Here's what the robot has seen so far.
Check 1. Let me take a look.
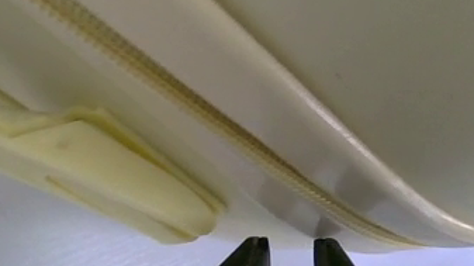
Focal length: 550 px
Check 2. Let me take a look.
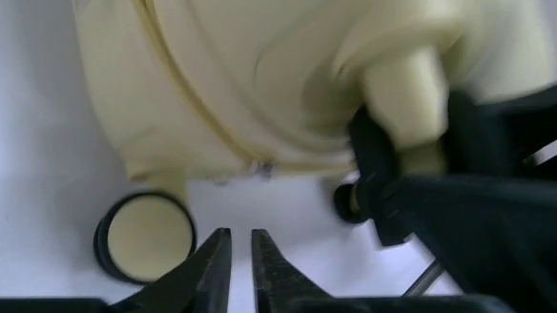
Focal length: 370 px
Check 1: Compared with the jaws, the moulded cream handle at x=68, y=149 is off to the left.
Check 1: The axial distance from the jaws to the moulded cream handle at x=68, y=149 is 10 mm.
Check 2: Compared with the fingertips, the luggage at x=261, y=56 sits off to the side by 9 mm to the right.
